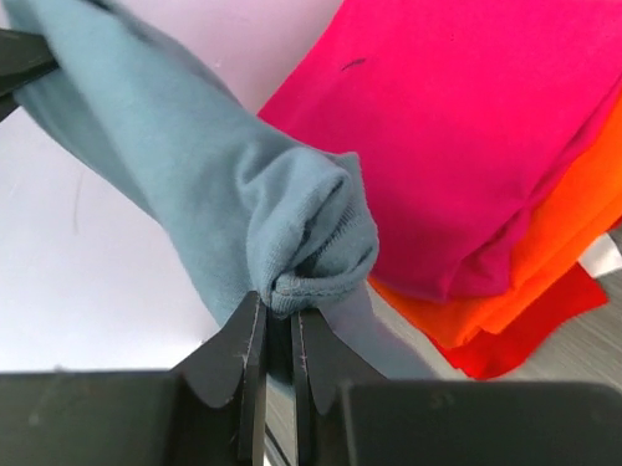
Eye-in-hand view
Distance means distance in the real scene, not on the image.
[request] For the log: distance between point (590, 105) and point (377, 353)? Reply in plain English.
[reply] About 19.1 cm.
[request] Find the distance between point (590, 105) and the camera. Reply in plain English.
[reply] Roughly 25.0 cm.
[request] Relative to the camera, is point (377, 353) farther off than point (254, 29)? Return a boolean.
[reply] False
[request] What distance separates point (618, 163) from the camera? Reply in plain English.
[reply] It's 25.6 cm away.
